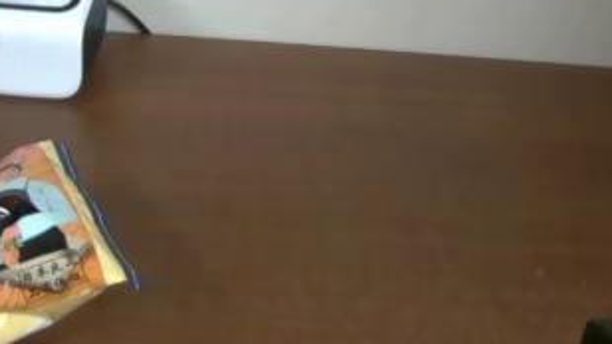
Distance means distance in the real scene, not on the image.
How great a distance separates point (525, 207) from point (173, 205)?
23.0 centimetres

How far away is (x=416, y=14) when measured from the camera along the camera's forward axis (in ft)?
2.047

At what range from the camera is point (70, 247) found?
278 millimetres

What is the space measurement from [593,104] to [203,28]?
36.5cm

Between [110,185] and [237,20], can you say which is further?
[237,20]

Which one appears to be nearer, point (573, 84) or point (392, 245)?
point (392, 245)

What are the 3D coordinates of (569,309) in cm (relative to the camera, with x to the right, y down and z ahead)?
(14.0, 7.3, 36.3)

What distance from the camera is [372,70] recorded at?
0.594 meters

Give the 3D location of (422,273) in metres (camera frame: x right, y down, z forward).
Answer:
(0.064, 0.056, 0.372)

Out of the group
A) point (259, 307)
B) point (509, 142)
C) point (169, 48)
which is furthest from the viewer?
point (169, 48)

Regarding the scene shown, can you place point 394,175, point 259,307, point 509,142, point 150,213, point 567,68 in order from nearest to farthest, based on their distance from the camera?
point 259,307
point 150,213
point 394,175
point 509,142
point 567,68

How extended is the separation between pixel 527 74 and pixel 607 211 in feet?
0.700

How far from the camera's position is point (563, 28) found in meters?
0.643

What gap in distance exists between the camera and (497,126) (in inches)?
20.90

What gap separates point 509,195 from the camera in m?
0.449

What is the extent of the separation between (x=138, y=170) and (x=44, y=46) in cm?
12.8

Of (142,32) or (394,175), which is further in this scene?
(142,32)

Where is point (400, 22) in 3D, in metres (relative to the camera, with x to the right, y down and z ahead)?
(0.091, -0.146, 0.627)

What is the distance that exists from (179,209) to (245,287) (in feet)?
0.249

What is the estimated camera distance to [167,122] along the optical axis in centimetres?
47.9

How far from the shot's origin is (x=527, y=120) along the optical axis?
0.547 metres

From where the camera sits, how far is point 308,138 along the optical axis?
48.2cm

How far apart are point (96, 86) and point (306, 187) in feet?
0.678
